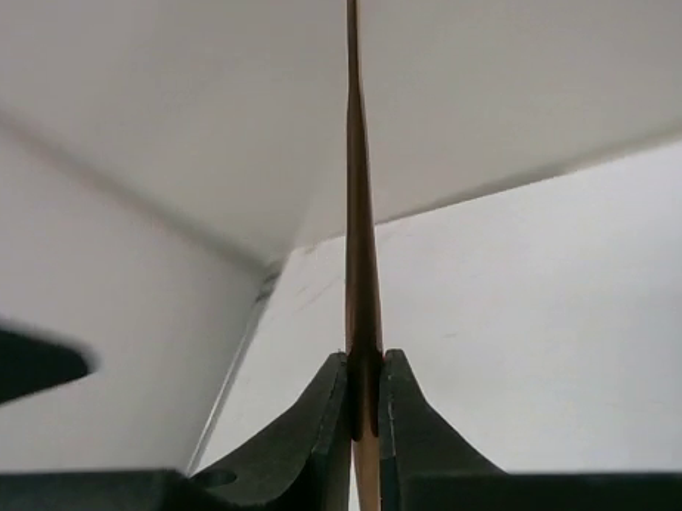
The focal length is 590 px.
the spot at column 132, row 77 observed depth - 55.2 centimeters
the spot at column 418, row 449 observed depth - 8.1 centimeters
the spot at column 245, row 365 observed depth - 71.7 centimeters
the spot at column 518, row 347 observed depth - 38.9 centimeters
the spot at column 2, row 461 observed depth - 69.3 centimeters
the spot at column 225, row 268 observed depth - 88.7 centimeters
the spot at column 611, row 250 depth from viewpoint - 36.9 centimeters
